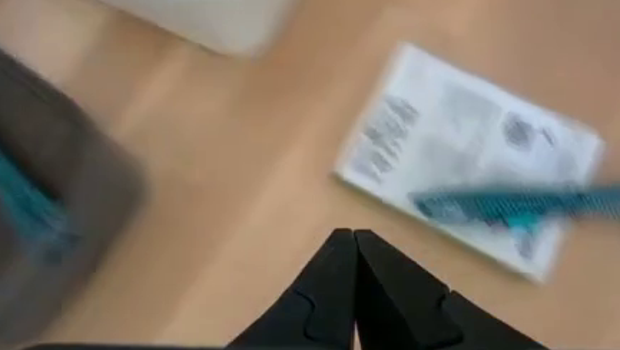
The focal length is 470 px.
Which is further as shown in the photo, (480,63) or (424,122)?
(480,63)

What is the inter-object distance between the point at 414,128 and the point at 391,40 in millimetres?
63

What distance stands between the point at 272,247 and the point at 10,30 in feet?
0.71

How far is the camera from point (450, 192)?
0.23 m

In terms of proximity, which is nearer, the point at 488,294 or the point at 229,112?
the point at 488,294

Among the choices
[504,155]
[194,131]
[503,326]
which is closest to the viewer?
[503,326]

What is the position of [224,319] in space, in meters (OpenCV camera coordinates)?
(-0.045, 0.075, 0.243)

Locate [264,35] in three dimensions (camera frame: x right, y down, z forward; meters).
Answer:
(-0.026, -0.080, 0.265)

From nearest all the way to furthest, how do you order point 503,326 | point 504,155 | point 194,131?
point 503,326 < point 504,155 < point 194,131

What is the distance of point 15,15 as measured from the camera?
0.936ft

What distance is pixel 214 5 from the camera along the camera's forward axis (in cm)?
21.0

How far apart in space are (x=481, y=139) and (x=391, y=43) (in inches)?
3.09

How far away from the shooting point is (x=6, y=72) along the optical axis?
27.5cm

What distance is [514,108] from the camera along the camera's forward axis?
0.25 metres

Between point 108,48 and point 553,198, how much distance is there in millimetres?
264

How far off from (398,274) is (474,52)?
0.23 m

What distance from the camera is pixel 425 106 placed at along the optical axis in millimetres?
248

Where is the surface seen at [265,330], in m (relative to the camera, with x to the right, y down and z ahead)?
(-0.006, 0.020, 0.061)

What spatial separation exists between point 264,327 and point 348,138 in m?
0.21

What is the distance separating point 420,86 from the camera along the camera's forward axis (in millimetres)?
250

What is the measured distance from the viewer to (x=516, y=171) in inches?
9.44

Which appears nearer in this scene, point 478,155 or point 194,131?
point 478,155

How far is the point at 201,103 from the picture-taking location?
269 millimetres
